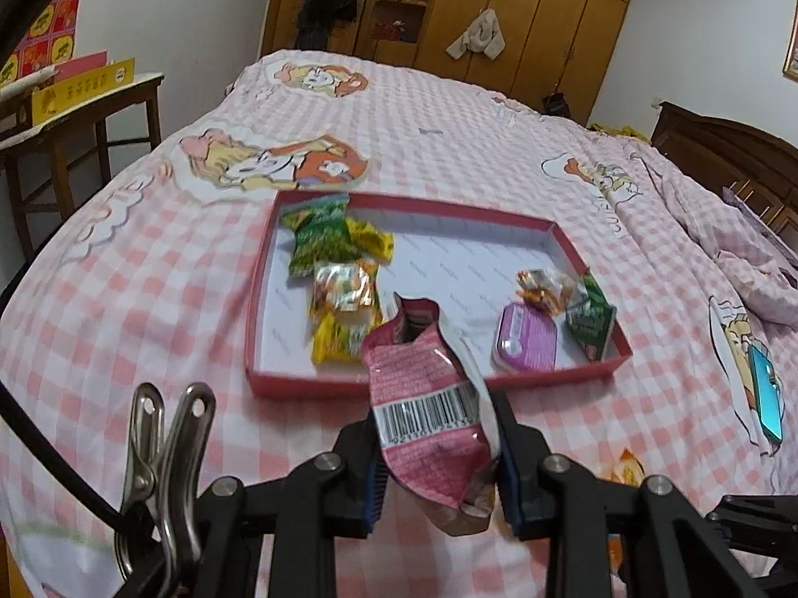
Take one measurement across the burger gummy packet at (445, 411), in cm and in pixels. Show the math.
Physical size ≈ 3.0 cm
Edges: (377, 427), (490, 401)
Size in the image = √((490 - 377)² + (427 - 401)²) = 116 px
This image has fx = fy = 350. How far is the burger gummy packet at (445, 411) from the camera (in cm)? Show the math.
Depth = focal length · physical size / size in the image = 350 · 3.0 / 116 = 9.1 cm
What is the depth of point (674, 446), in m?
0.232
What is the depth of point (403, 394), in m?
0.091
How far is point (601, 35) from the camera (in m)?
2.026
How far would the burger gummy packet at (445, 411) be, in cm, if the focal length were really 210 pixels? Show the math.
Depth = focal length · physical size / size in the image = 210 · 3.0 / 116 = 5.4 cm
